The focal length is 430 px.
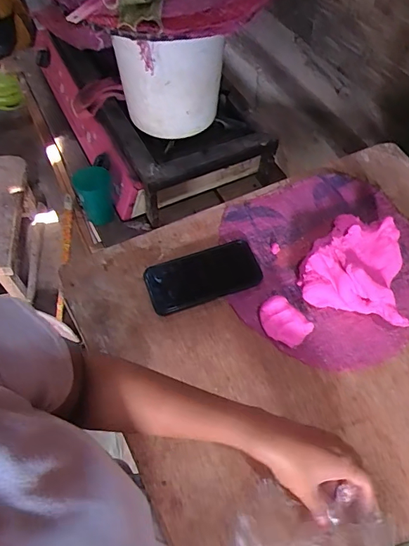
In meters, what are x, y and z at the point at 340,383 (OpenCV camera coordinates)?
(0.183, 0.148, 0.576)

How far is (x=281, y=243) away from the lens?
2.239ft

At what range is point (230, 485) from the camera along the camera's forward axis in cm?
51.0

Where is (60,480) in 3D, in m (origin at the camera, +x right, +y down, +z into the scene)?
(-0.097, 0.139, 0.287)

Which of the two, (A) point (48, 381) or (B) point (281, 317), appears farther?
(B) point (281, 317)

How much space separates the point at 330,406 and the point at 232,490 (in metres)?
0.165

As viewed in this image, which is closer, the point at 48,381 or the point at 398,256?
the point at 48,381

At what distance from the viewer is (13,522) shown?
24.8cm

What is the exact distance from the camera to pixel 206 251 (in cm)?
65.9

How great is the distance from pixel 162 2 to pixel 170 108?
0.199 metres

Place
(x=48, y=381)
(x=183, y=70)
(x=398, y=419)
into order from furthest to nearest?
1. (x=183, y=70)
2. (x=398, y=419)
3. (x=48, y=381)

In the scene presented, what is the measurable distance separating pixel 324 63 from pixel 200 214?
2.341 feet

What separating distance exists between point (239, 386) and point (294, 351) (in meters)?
0.093

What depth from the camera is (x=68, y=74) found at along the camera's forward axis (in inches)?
44.19

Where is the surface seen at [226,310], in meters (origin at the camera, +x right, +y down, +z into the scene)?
(0.032, 0.055, 0.625)

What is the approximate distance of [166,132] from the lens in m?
0.901

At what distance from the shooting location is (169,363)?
1.920 ft

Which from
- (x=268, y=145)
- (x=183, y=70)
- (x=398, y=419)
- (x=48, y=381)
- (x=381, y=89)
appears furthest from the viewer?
(x=381, y=89)

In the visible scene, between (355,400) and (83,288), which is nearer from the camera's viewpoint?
(355,400)

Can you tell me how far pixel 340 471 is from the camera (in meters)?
0.433

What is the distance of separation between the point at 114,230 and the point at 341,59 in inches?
28.97

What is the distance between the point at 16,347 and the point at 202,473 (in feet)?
0.994

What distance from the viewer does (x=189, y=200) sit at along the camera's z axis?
1008 millimetres
